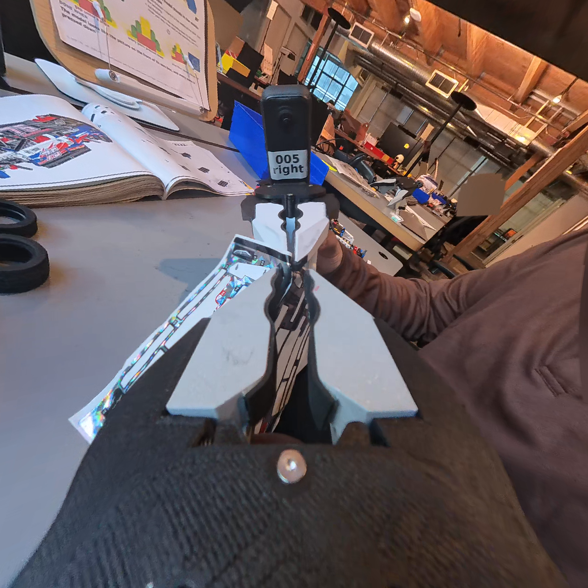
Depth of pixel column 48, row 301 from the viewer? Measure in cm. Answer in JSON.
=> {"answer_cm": 19.1}
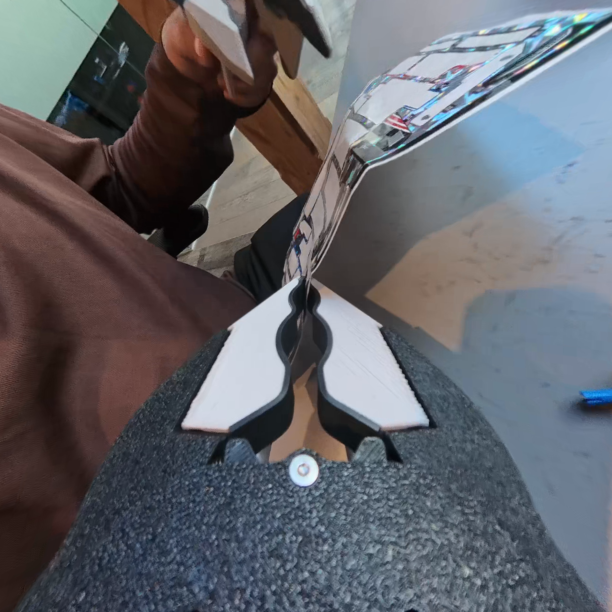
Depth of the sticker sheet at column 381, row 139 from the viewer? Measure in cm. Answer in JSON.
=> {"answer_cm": 10.2}
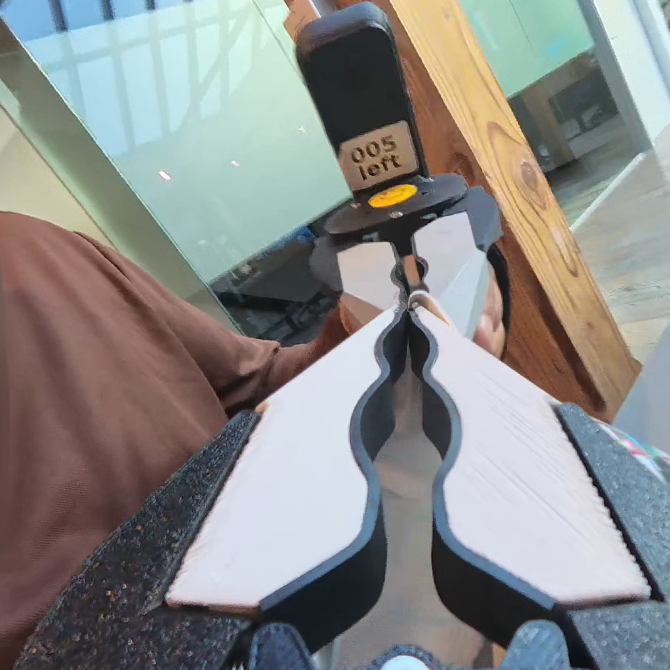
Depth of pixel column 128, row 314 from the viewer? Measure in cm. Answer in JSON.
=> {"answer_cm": 41.0}
